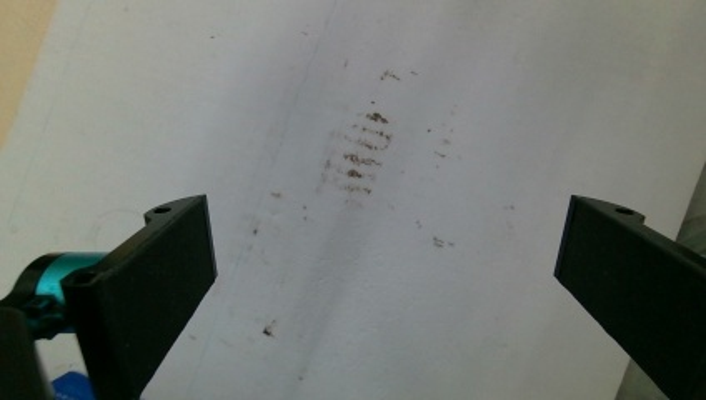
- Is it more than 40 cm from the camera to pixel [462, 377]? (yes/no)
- No
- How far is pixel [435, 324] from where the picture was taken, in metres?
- About 0.27 m
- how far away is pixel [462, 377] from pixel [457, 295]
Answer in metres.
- About 0.06 m
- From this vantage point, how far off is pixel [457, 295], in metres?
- About 0.27 m
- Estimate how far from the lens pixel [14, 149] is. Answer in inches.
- About 11 in
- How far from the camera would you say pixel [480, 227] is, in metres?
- About 0.27 m
